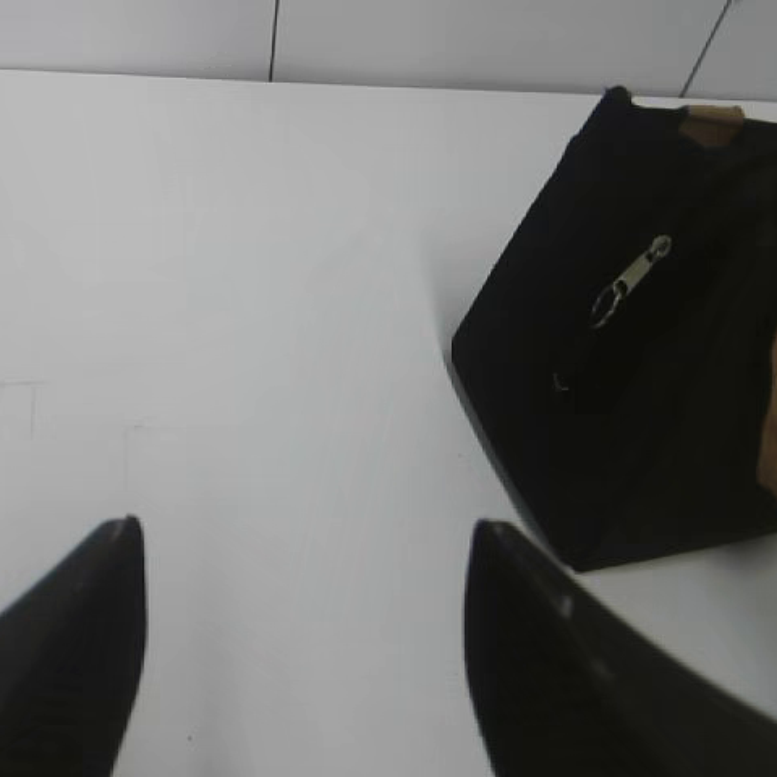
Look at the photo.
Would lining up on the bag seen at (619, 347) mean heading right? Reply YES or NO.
YES
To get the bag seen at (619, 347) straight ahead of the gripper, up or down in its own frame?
down
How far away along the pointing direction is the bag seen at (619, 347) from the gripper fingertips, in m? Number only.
0.225
